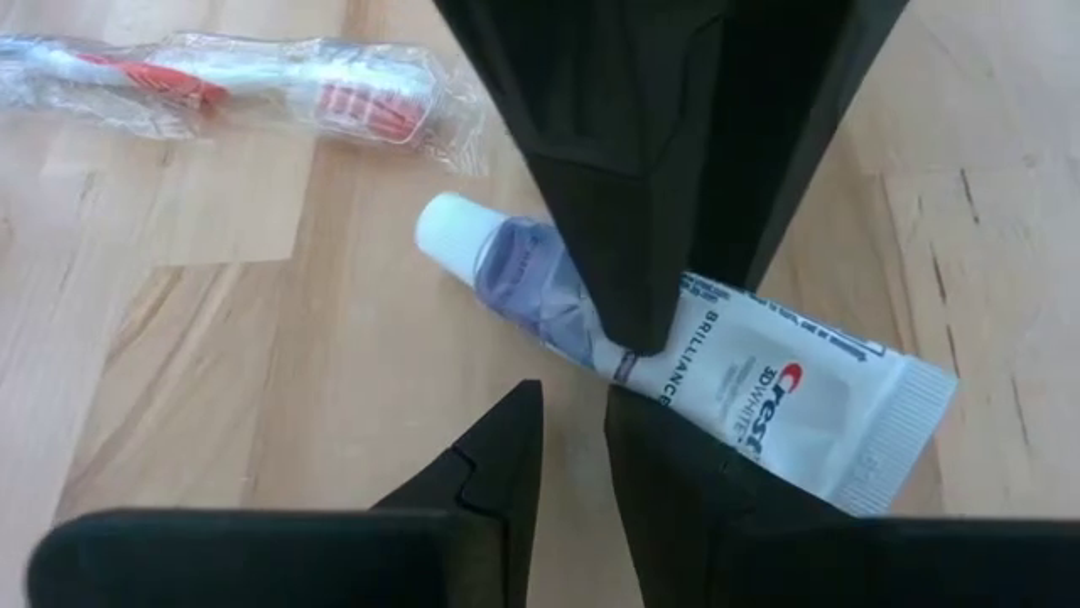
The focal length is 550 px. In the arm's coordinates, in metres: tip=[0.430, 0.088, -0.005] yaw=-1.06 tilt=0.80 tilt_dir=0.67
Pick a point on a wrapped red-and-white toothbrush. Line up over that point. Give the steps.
Wrapped red-and-white toothbrush: pixel (255, 85)
Where the gripper would land: (590, 408)
Error right in the picture ≈ -0.097 m
Error up in the picture ≈ 0.103 m
Picture right, in the arm's axes = (cos(yaw), sin(yaw)) = (cos(-1.06), sin(-1.06)) = (0.489, -0.872)
Picture up, in the arm's axes = (-sin(yaw), cos(yaw)) = (0.872, 0.489)
Move = error right × picture right + error up × picture up = -0.097 × (0.489, -0.872) + 0.103 × (0.872, 0.489) = (0.042, 0.135) m
Target = tip + move = (0.430, 0.088) + (0.042, 0.135) = (0.472, 0.223) m
Distance to move = √(0.042² + 0.135²) = 0.141 m
Lined up before moving (within 0.02 m)? 0.141 ≥ 0.02, so no
